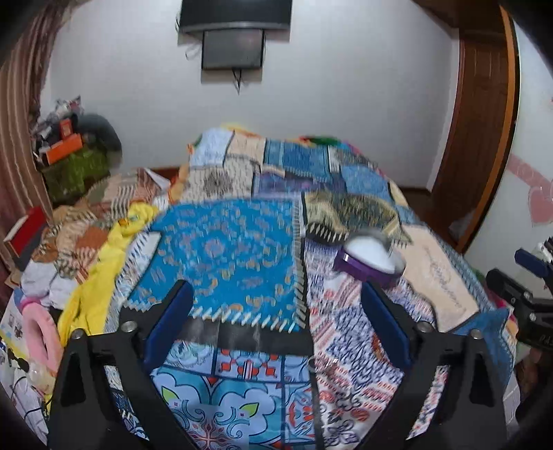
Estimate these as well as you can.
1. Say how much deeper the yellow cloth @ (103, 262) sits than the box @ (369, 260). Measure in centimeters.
7.8cm
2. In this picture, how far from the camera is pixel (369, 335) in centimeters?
19.8cm
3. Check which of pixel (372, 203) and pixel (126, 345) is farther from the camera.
pixel (372, 203)
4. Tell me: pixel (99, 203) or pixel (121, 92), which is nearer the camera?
pixel (99, 203)
